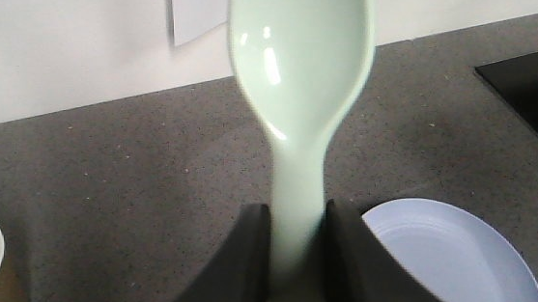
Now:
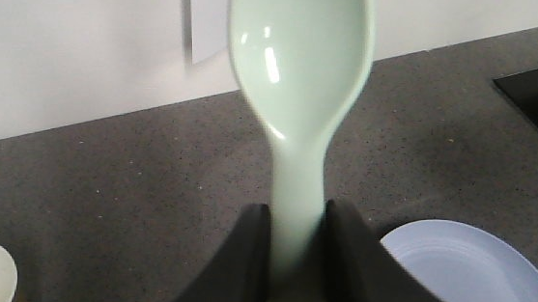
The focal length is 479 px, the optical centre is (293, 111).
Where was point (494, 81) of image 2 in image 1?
[476, 69]
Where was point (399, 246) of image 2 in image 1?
[379, 224]
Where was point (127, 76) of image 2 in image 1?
[115, 63]
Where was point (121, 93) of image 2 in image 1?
[109, 79]
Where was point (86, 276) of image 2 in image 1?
[74, 254]
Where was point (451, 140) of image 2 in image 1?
[432, 125]
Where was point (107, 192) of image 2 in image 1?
[95, 175]
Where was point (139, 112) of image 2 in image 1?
[127, 99]
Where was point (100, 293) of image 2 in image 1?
[88, 270]
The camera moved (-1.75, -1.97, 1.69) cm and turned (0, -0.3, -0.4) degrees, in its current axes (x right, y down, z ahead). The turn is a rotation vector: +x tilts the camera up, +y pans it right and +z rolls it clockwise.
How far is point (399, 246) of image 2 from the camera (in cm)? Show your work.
Same point in image 1: (379, 224)
Lens distortion: small
With the camera's turn undone = (379, 224) rotated by (0, 0.3, 0.4) degrees = (381, 225)
Shift in y = 225 - 246 = -21 px
Pixels from centre = 225 - 111 = 114 px
Depth = (focal length × move down - pixels from centre × move ahead) / shift = (479 × (-1.97) - 114 × 1.69) / (-21) = (-943.63 - 192.66) / (-21) = -1136.29 / (-21) = 54.1 cm
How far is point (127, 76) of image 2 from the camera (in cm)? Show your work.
Same point in image 1: (115, 63)
Lens distortion: small
With the camera's turn undone = (115, 63) rotated by (0, 0.3, 0.4) degrees = (118, 62)
Shift in y = 62 - 76 = -14 px
Pixels from centre = 62 - 111 = -49 px
Depth = (focal length × move down - pixels from centre × move ahead) / shift = (479 × (-1.97) - (-49) × 1.69) / (-14) = (-943.63 - (-82.81)) / (-14) = -860.82 / (-14) = 61.5 cm
